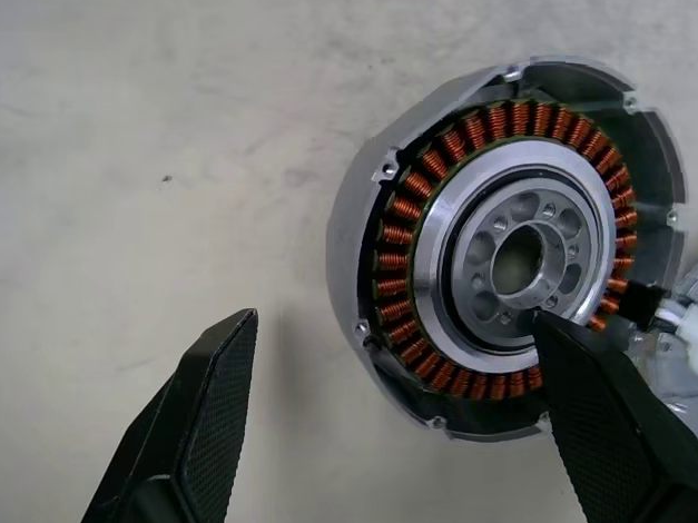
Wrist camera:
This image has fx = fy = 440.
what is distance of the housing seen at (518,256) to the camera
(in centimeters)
10.6 cm
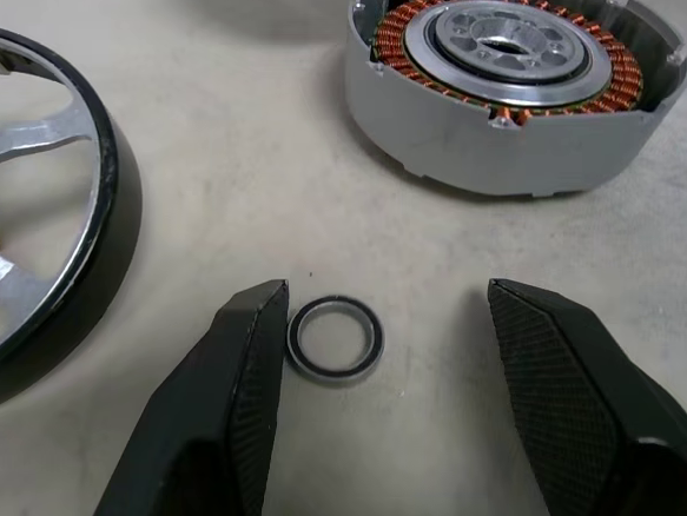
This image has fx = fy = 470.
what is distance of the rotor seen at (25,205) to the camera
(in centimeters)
11.4 cm
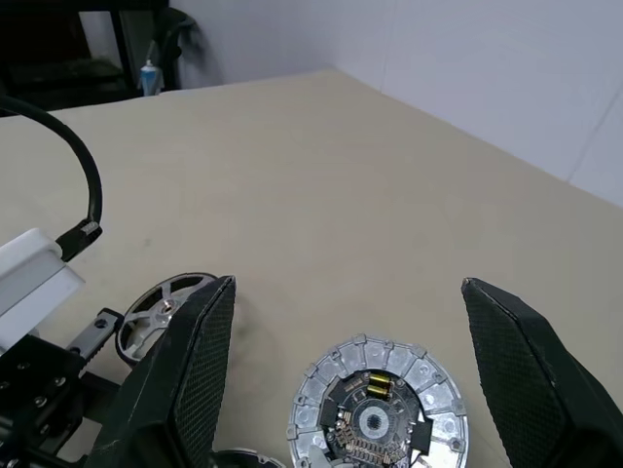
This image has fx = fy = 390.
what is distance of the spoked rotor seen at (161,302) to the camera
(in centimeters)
26.1 cm
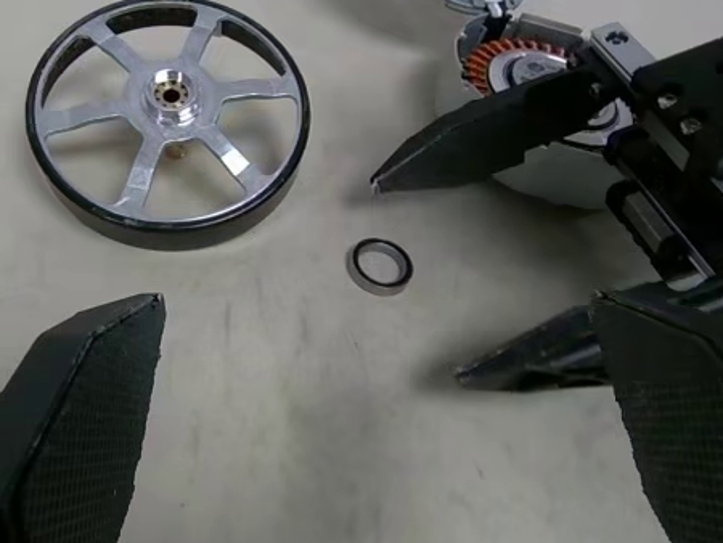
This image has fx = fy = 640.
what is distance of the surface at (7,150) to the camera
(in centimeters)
18.4 cm
